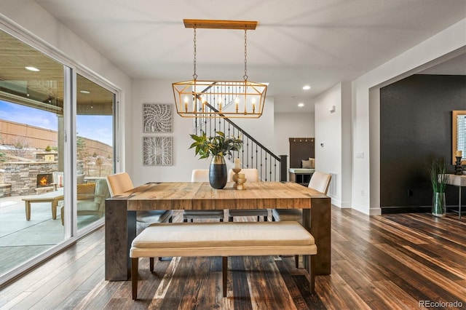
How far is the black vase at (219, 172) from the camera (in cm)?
256.6
